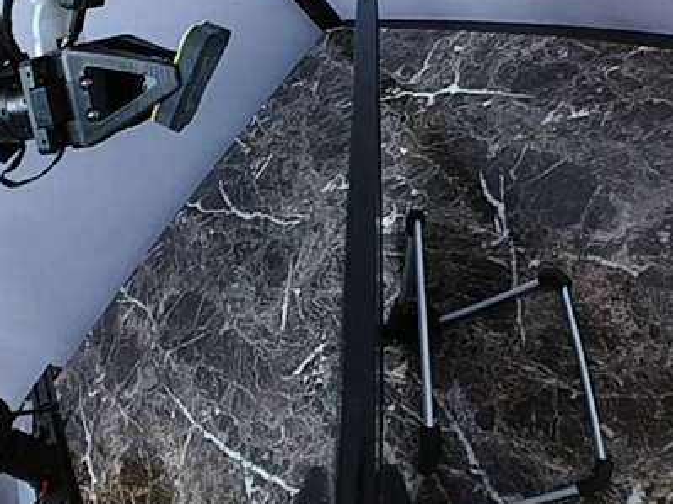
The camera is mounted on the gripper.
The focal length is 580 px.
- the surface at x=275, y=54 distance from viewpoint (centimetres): 88.2
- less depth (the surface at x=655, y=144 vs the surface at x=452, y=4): surface at x=655, y=144
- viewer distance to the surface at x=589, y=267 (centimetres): 36.7
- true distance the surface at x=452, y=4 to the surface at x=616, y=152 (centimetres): 33.3
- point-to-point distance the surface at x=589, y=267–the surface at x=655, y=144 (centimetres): 11.0
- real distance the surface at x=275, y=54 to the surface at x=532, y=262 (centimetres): 62.6
